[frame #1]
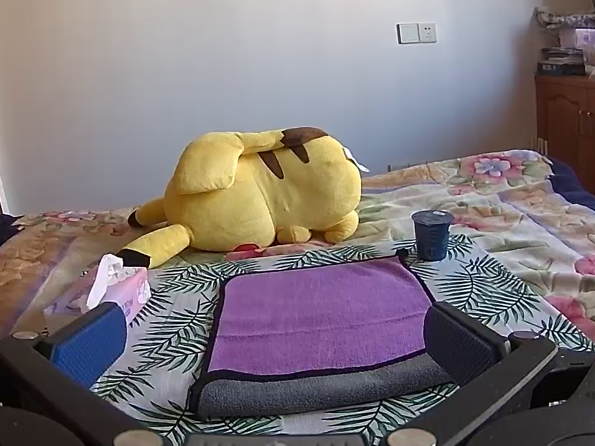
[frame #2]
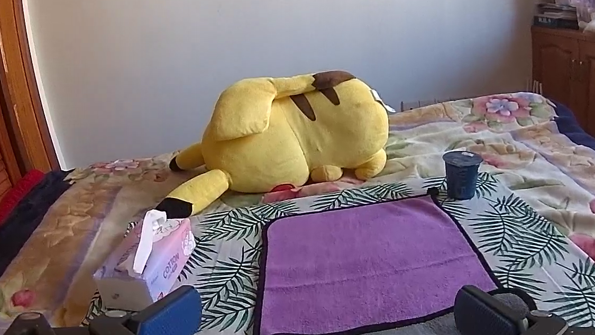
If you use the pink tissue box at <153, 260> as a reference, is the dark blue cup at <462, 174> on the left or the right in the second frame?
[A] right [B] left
A
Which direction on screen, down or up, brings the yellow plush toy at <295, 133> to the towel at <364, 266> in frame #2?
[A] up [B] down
B
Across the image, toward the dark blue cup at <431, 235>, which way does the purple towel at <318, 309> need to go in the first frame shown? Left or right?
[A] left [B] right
B
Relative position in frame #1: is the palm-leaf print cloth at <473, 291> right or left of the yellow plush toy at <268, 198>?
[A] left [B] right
B
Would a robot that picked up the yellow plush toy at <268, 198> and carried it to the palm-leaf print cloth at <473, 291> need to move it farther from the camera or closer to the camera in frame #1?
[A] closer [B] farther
A
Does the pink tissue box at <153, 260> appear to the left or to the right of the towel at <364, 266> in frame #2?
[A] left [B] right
A
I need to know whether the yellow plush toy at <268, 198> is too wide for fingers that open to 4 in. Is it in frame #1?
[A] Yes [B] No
A
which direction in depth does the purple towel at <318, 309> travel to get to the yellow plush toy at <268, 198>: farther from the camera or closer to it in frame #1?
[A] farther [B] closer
A
